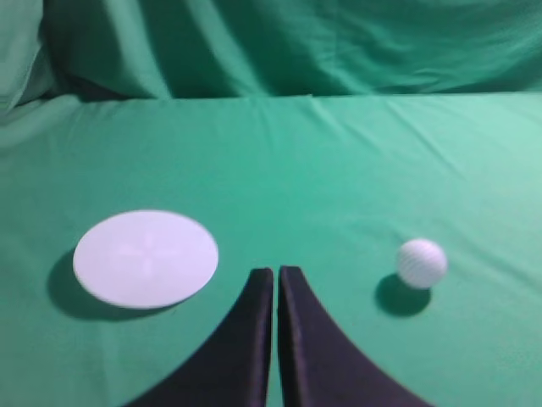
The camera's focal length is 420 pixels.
Q: What is the distance between the camera and the flat white round plate located at (146, 258) (cm)? Format: JSON
A: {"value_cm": 36.1}
Q: For the log: distance between the point at (152, 245) and the small white dimpled golf ball located at (422, 264) (cm)? Format: JSON
A: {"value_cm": 23.0}
Q: checking depth order, the point at (253, 150) or the small white dimpled golf ball located at (422, 264) nearer the camera? Format: JSON
A: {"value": "small white dimpled golf ball located at (422, 264)"}
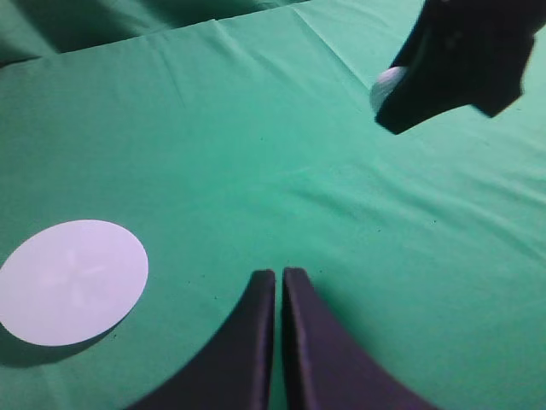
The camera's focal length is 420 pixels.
Q: What is the distance between the camera and the point at (358, 83) (cm)? Format: JSON
A: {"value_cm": 54.8}
Q: For the log: distance between the point at (358, 83) and the white round plate located at (72, 280) (cm)? Format: JSON
A: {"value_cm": 40.2}
Q: checking depth order, the white round plate located at (72, 280) or the point at (158, 178) nearer the camera? Format: JSON
A: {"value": "white round plate located at (72, 280)"}
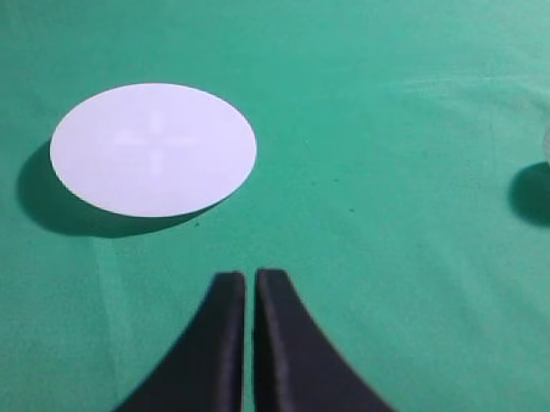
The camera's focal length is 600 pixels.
Q: What is the distance between the camera and the point at (35, 159) (cm)? Format: JSON
A: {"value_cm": 35.0}
Q: For the log: distance between the point at (193, 291) and the plate located at (154, 149) (cm)? Format: JSON
A: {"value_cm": 10.4}
Q: checking depth order, the point at (64, 156) or the point at (399, 77) nearer the camera? Format: JSON
A: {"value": "point at (64, 156)"}
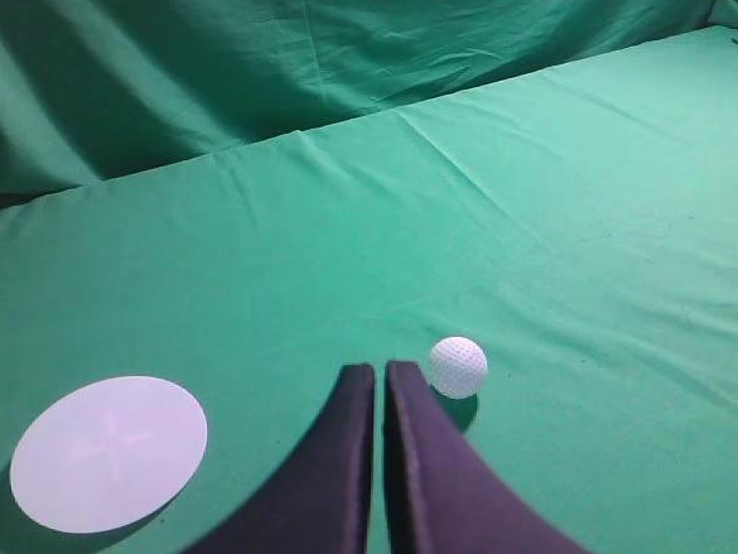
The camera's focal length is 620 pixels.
Q: What is the distance between the camera and the ball located at (458, 366) (cm)? Format: JSON
A: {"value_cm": 39.9}
Q: For the log: distance between the ball located at (458, 366) and the point at (356, 20) (cm)? Format: JSON
A: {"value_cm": 53.6}
Q: checking depth order, the point at (160, 217) or the flat white round plate located at (107, 453) nearer the camera? Format: JSON
A: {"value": "flat white round plate located at (107, 453)"}
